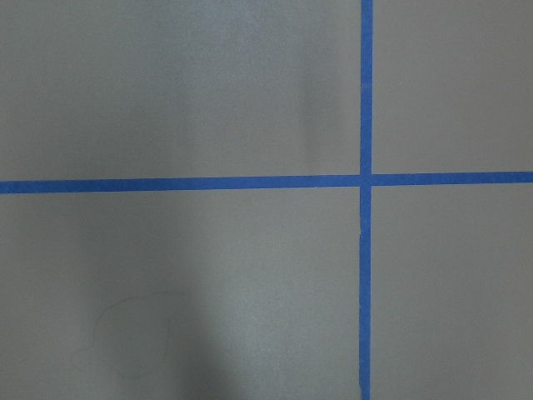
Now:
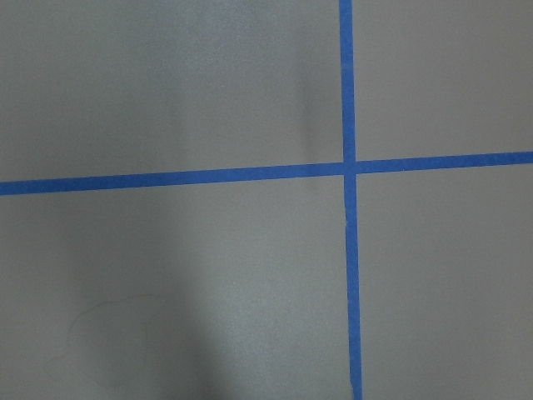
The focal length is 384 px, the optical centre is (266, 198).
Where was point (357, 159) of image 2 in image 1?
[373, 172]
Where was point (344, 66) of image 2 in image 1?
[363, 85]
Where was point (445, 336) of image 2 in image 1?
[451, 343]
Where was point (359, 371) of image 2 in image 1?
[368, 374]
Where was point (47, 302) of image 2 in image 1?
[76, 295]
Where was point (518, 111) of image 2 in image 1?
[524, 133]
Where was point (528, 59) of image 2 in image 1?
out of view
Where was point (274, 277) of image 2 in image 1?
[291, 280]
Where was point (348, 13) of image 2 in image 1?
[369, 38]
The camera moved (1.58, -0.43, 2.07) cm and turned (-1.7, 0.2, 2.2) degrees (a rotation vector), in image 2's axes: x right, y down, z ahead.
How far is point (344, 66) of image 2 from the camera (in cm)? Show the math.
Match in image 1: (363, 85)
Lens distortion: small
With the camera's turn undone = (363, 85) rotated by (1.7, -0.2, -2.2) degrees = (358, 69)
Shift in x = 358 − 344 = 14 px
Pixels from centre = 358 − 266 = 92 px
Depth = (focal length × move right − pixels from centre × move ahead) ÷ shift = (384 × 1.58 − 92 × 2.07) ÷ 14 = (606.72 − 190.44) ÷ 14 = 416.28 ÷ 14 = 29.7 cm
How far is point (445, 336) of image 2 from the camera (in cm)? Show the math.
Match in image 1: (451, 343)
Lens distortion: small
With the camera's turn undone = (451, 343) rotated by (1.7, -0.2, -2.2) degrees = (453, 323)
Shift in y = 323 − 336 = -13 px
Pixels from centre = 323 − 198 = 125 px
Depth = (focal length × move down − pixels from centre × move ahead) ÷ shift = (384 × (-0.43) − 125 × 2.07) ÷ (-13) = (-165.12 − 258.75) ÷ (-13) = -423.87 ÷ (-13) = 32.6 cm
